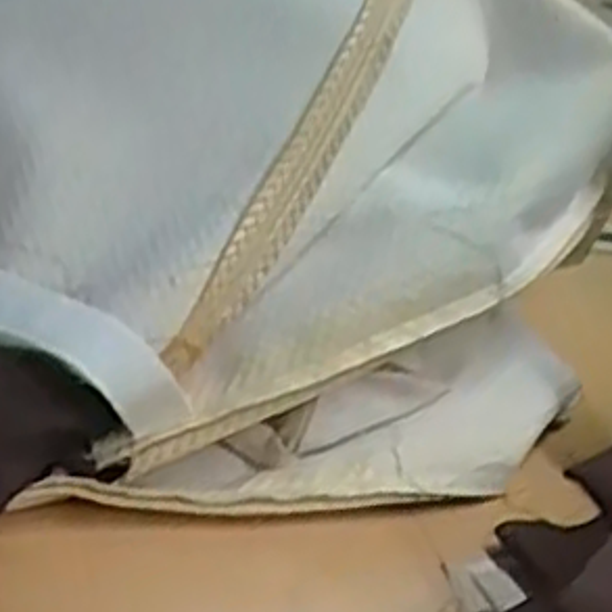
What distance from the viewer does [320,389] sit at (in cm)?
50.6

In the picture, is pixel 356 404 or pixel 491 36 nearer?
pixel 356 404

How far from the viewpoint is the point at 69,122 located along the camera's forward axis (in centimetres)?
54.0

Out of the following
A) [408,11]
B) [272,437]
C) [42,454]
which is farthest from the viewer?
[408,11]

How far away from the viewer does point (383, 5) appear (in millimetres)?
559

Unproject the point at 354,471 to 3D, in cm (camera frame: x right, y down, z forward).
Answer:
(2.0, 6.7, 51.1)

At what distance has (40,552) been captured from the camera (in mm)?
460

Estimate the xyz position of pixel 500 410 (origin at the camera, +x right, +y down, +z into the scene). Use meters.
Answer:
(0.084, 0.046, 0.552)

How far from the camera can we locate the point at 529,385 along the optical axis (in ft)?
1.874

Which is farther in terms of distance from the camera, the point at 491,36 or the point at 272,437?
the point at 491,36

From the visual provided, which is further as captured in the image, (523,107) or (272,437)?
(523,107)

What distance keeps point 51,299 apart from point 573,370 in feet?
0.808

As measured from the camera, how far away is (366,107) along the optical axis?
540mm

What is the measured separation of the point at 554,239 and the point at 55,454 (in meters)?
0.233

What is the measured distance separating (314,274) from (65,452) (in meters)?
0.123

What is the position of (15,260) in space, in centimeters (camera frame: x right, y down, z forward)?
(-11.8, -1.9, 50.8)

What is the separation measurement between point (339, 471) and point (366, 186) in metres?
0.120

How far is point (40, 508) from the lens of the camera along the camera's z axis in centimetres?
47.5

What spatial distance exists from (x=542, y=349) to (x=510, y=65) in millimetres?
131

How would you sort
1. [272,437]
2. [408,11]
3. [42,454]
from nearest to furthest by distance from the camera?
1. [42,454]
2. [272,437]
3. [408,11]

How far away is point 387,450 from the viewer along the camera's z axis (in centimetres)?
52.5

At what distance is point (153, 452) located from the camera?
48.9 cm

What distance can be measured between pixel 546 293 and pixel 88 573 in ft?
0.898
